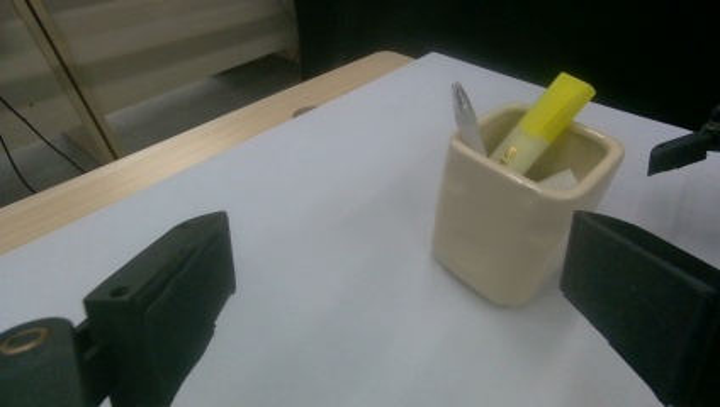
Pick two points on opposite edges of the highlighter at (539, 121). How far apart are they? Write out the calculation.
Physical size: about 2.4 cm
Endpoints: (528, 111), (558, 137)
Size in pixels = sqrt((558 - 528)^2 + (137 - 111)^2) = 40 px
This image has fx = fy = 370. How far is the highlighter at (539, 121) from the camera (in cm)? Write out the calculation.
Distance from the camera = focal length * physical size / size in pixels = 370 * 2.4 / 40 = 22.2 cm
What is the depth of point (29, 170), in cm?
143.2
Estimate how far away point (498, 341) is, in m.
0.239
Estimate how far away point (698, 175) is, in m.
0.366
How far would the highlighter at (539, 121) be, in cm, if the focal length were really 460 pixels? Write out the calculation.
Distance from the camera = focal length * physical size / size in pixels = 460 * 2.4 / 40 = 27.6 cm
